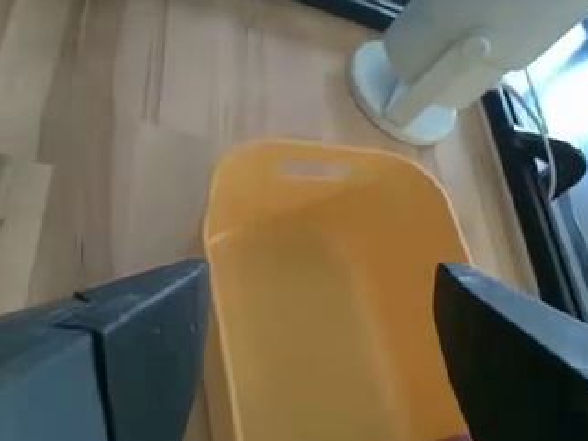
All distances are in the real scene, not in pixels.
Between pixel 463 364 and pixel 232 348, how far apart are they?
9.43 inches

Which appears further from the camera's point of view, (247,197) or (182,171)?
(182,171)

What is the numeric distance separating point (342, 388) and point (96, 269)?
15.1 cm

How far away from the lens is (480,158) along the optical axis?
0.516m

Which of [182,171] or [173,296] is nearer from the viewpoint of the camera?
[173,296]

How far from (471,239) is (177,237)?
236mm

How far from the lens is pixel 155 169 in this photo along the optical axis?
1.167 feet

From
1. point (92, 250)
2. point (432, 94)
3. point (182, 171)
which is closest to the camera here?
point (92, 250)

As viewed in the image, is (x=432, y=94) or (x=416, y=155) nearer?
(x=432, y=94)

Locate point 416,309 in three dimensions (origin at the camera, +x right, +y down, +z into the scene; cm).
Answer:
(7.1, 5.2, 35.4)

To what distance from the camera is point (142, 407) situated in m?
0.070

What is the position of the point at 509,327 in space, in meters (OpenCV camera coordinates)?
(0.028, 0.014, 0.080)

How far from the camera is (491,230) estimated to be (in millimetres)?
477

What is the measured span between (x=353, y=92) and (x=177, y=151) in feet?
0.563

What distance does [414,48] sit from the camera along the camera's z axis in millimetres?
427

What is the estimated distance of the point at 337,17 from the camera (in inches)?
20.48

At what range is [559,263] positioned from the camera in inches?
18.53

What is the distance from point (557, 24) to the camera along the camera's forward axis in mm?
375

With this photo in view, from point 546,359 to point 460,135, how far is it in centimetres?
47.1

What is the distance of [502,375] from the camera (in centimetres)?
8.3

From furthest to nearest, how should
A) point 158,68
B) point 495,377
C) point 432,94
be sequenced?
point 432,94 > point 158,68 > point 495,377

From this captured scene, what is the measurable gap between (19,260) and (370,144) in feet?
0.885

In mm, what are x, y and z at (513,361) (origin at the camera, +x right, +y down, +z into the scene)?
(29, 18, 80)
